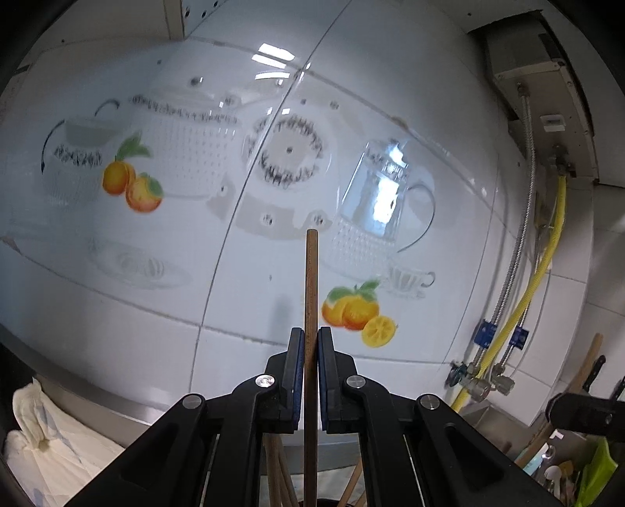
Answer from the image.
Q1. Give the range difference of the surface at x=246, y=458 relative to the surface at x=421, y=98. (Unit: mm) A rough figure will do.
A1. -168 mm

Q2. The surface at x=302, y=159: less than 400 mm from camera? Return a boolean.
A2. true

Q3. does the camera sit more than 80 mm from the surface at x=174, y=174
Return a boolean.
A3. true

